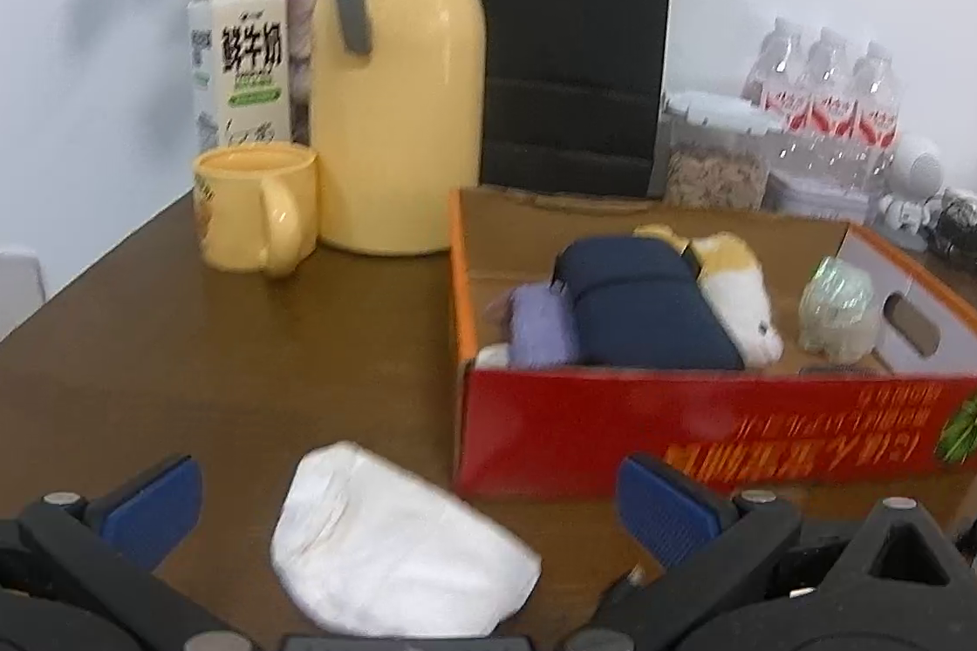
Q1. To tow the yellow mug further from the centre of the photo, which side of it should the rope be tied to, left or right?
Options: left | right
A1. left

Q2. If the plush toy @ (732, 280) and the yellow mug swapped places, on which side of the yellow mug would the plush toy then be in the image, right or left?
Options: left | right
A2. left

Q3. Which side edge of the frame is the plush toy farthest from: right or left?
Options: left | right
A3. left

